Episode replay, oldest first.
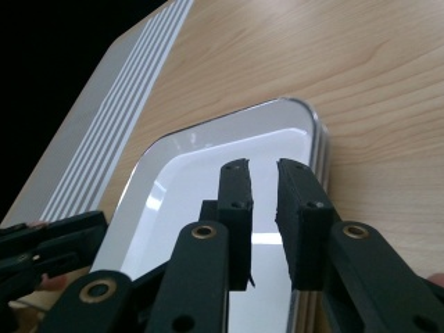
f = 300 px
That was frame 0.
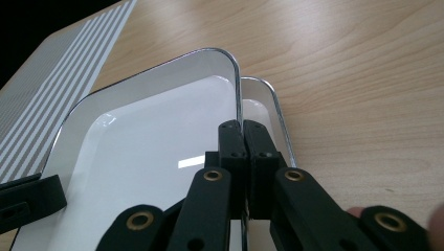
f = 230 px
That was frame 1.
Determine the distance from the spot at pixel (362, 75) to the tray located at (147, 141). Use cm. 16.6
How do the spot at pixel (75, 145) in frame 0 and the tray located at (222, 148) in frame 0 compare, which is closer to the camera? tray located at (222, 148) in frame 0
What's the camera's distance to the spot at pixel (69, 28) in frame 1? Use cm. 56.7
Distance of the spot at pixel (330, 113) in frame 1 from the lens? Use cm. 15.5
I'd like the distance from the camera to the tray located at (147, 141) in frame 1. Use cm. 17.5
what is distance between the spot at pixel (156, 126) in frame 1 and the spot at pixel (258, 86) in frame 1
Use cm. 8.4
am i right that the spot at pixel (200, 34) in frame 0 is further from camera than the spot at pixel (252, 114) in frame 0 yes
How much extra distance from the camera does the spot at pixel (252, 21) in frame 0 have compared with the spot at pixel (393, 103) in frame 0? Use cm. 15.5
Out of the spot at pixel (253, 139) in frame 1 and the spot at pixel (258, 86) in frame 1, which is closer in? spot at pixel (253, 139) in frame 1
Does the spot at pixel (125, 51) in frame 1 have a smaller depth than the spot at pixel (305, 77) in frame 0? no
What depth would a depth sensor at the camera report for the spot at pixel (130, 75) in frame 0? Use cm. 48.5
